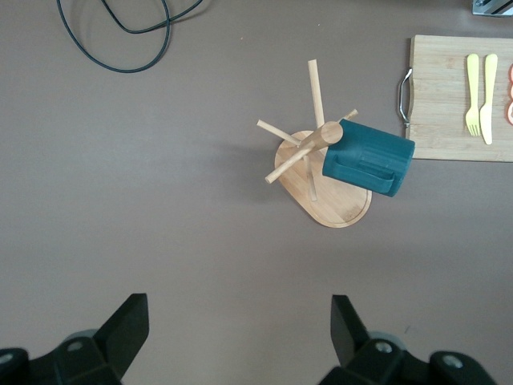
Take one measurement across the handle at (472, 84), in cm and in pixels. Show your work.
True size ≈ 9.9 cm
Edges: (472, 54), (472, 106)
Size in pixels = 106 − 54 = 52 px
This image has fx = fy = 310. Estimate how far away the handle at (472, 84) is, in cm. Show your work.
Distance = focal length × true size / size in pixels = 310 × 9.9 / 52 = 59.0 cm
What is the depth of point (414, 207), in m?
0.634
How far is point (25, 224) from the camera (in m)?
0.623
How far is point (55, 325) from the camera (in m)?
0.636
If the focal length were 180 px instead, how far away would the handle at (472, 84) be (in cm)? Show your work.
Distance = focal length × true size / size in pixels = 180 × 9.9 / 52 = 34.3 cm
